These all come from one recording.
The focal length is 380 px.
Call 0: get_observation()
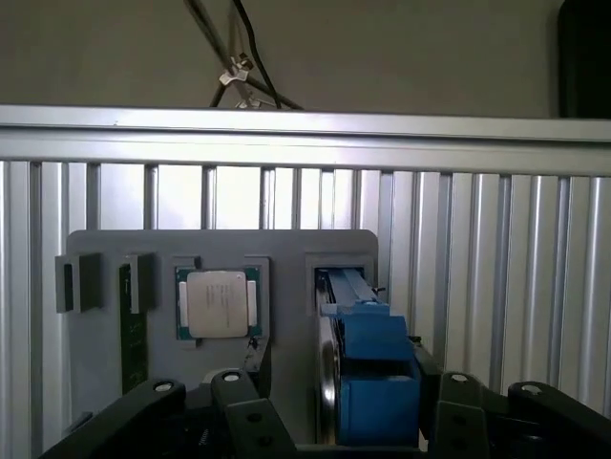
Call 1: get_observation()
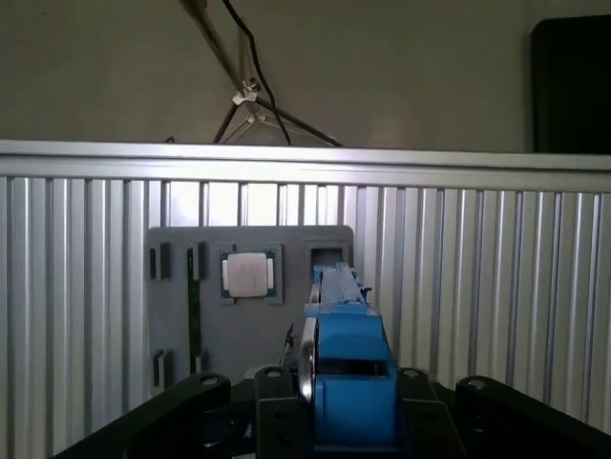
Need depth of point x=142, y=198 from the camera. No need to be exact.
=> Close to 0.38 metres.
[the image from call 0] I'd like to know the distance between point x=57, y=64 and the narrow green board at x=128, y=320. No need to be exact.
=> About 1.17 metres apart.
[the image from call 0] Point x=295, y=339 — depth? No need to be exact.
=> About 0.25 metres from the camera.
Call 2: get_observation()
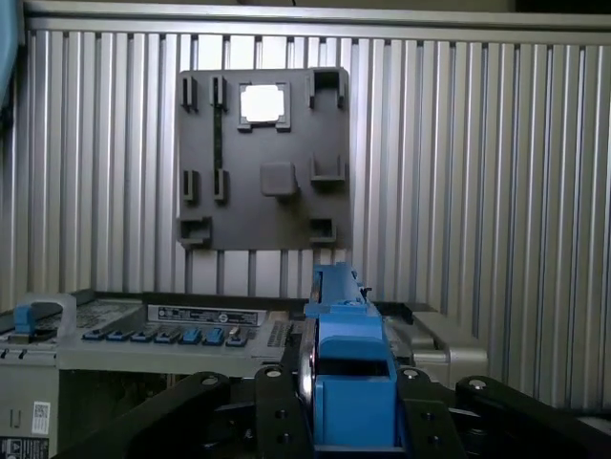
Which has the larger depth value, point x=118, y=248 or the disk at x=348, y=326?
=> Probably point x=118, y=248.
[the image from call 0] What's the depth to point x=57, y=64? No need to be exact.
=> Maybe 1.07 metres.
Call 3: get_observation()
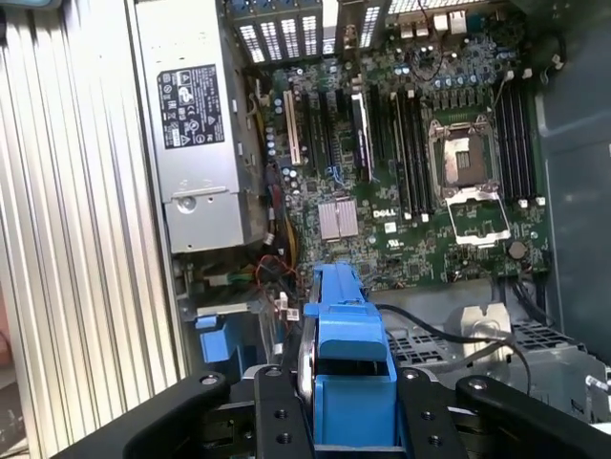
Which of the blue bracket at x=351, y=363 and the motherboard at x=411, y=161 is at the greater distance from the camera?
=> It's the motherboard.
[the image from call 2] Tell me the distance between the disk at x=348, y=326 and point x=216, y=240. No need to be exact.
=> Estimated: 0.36 metres.
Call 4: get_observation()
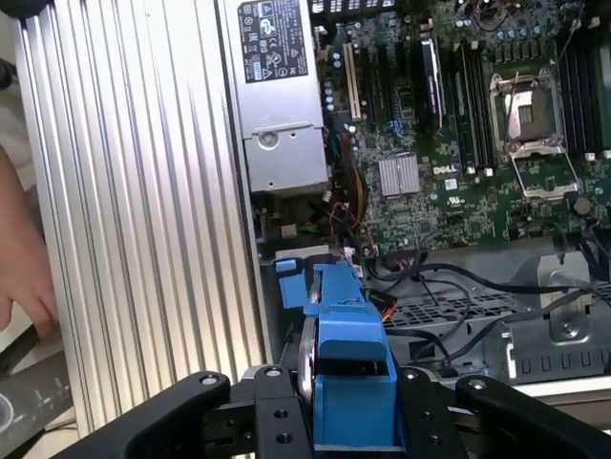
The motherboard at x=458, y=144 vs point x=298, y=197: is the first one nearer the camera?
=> Nope
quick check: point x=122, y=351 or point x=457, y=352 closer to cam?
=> Point x=457, y=352, I think.
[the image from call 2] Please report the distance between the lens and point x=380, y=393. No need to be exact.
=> Estimated at 0.10 metres.
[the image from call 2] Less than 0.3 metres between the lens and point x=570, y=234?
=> Nope
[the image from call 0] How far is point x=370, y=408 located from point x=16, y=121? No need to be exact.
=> I'd say 0.28 metres.
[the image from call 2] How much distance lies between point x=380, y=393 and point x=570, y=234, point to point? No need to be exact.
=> Straight line: 0.47 metres.
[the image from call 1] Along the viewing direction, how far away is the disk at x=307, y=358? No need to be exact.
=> 0.11 metres or so.
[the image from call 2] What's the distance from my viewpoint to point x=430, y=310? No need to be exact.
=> Close to 0.42 metres.
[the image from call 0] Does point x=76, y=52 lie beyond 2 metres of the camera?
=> Nope
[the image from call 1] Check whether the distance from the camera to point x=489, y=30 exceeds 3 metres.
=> Nope
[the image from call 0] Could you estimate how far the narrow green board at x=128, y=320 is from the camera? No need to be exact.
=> It's roughly 0.23 metres from the lens.
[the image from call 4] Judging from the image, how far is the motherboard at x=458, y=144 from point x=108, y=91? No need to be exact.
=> ~0.45 metres
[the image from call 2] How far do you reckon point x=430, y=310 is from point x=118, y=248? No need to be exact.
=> Looks like 0.38 metres.
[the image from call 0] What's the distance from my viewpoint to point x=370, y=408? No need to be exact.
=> Somewhere near 0.11 metres.
